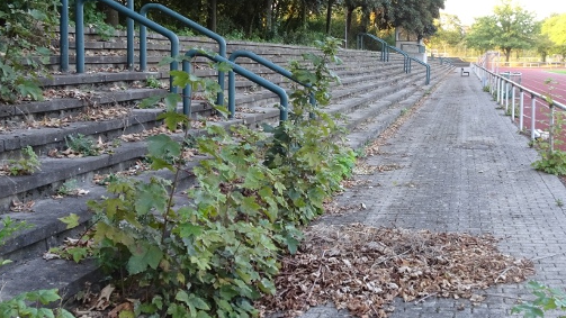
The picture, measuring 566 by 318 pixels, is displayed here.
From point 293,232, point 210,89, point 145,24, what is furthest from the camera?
point 145,24

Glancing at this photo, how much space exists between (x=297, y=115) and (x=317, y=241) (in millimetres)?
1198

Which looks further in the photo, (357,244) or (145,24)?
(145,24)

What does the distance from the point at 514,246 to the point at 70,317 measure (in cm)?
370

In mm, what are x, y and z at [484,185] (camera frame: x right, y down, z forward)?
(2494, 343, 7276)

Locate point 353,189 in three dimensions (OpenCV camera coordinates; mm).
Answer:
(865, 366, 7307)

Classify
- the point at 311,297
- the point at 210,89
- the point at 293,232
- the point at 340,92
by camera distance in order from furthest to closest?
the point at 340,92 > the point at 293,232 > the point at 311,297 > the point at 210,89

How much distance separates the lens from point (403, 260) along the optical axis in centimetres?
459

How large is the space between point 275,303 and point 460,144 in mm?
7412

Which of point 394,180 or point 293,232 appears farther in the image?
point 394,180

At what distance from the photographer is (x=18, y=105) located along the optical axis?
5.28 m

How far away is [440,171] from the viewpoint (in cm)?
826

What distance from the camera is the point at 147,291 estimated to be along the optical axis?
355 cm

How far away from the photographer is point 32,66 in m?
5.47

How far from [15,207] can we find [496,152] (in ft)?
25.1

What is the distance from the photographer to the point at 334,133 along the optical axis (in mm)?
5790

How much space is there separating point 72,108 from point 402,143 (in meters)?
6.55

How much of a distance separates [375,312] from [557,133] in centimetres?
573

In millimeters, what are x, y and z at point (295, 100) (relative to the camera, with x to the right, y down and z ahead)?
(124, -550, 5683)

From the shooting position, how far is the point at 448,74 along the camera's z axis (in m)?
44.7

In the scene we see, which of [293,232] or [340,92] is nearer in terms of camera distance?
[293,232]

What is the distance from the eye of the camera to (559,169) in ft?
25.7

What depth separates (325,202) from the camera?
21.5 feet
